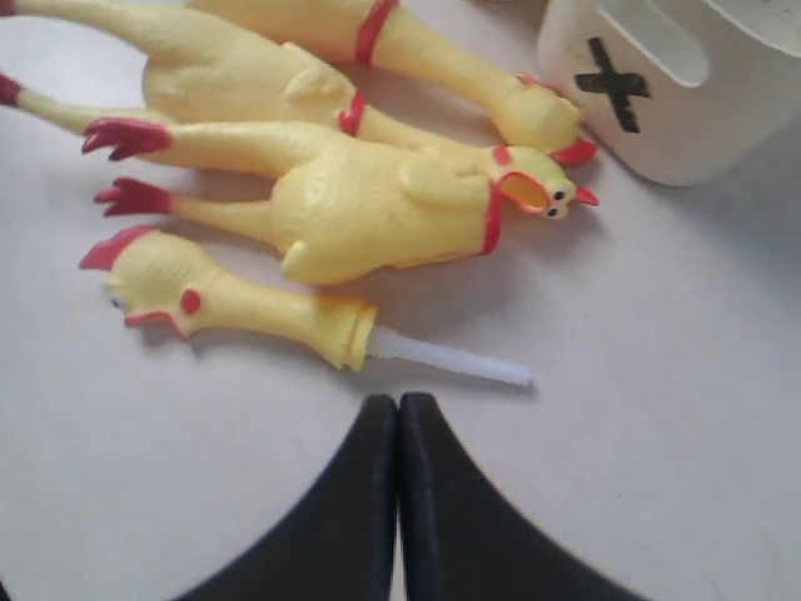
After mirroring the image left-to-right, which would appear higher, the white tube or the chicken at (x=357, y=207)?
[A] the white tube
[B] the chicken
-> [B] the chicken
If this image loads line by line from the bottom up, which of the chicken or the white tube appears on screen first?
[A] the white tube
[B] the chicken
-> [A] the white tube
